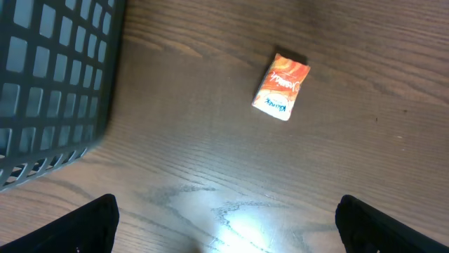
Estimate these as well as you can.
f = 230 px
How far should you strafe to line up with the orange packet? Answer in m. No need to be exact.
0.08 to the right

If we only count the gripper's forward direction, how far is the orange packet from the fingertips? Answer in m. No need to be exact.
0.21

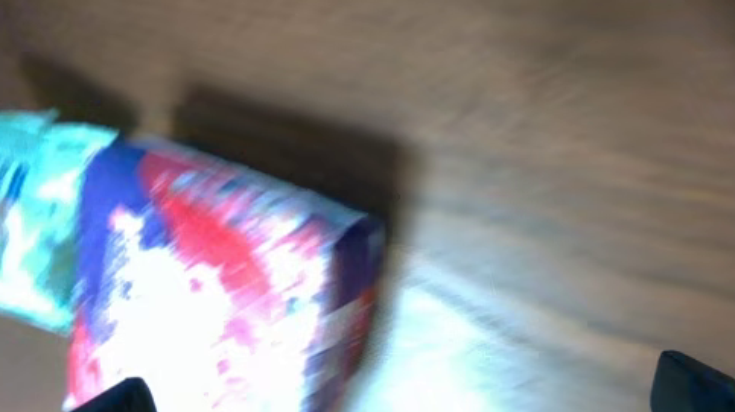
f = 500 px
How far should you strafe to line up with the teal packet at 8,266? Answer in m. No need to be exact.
0.19 to the left

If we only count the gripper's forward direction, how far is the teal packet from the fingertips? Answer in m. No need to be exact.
0.14

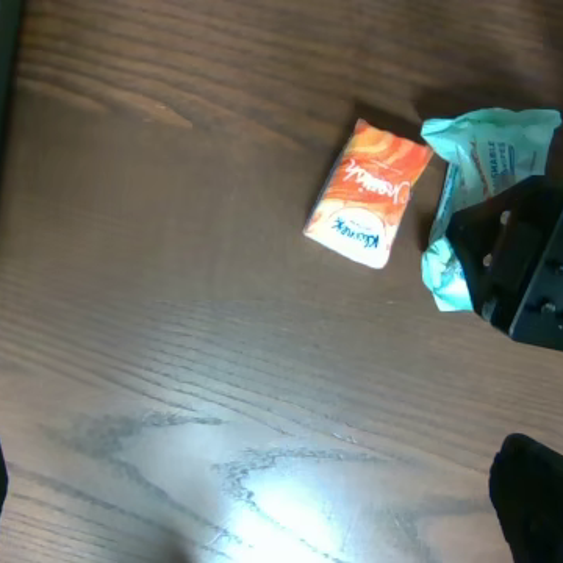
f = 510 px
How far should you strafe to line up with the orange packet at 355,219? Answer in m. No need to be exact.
0.06 to the right

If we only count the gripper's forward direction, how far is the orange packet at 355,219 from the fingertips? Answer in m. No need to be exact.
0.20

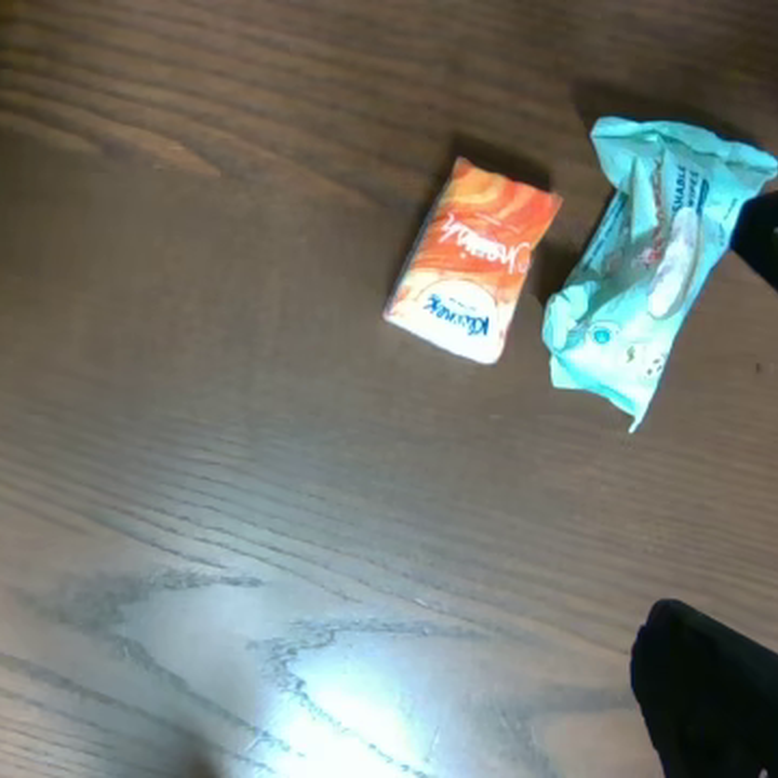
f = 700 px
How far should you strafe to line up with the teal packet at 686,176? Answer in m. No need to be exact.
0.15 to the right

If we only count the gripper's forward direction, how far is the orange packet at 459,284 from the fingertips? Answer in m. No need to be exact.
0.21

